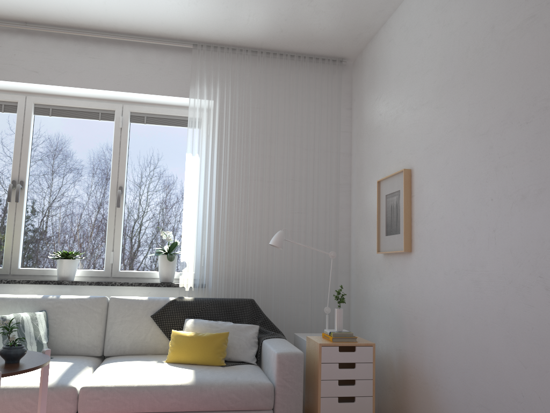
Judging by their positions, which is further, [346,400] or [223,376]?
[346,400]

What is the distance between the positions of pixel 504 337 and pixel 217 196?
237 cm

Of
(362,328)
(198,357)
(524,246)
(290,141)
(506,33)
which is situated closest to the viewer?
(524,246)

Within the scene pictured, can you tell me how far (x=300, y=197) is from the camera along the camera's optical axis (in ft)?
12.9

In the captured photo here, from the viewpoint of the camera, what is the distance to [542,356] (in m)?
1.85

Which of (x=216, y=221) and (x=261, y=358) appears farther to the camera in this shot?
(x=216, y=221)

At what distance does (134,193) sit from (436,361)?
269 centimetres

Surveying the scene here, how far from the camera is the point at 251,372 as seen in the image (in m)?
2.84

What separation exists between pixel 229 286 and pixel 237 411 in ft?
4.03

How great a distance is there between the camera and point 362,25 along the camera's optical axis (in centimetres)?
358

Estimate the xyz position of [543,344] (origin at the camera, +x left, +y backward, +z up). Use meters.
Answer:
(-1.04, -1.84, -0.50)

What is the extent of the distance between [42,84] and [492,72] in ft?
10.6

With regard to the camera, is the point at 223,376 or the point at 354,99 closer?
the point at 223,376

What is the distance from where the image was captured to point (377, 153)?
11.7 ft

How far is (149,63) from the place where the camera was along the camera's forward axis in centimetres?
390

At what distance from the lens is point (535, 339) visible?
1.89 meters

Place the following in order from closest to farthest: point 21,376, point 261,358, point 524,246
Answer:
point 524,246 → point 21,376 → point 261,358

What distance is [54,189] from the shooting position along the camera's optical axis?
389 centimetres

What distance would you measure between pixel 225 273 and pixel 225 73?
1.63m

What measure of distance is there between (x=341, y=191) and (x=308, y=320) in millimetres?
1120

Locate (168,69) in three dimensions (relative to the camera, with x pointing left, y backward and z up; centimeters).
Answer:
(87, -392, 120)

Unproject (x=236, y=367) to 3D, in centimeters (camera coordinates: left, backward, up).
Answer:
(24, -294, -94)

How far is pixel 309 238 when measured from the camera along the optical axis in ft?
12.8
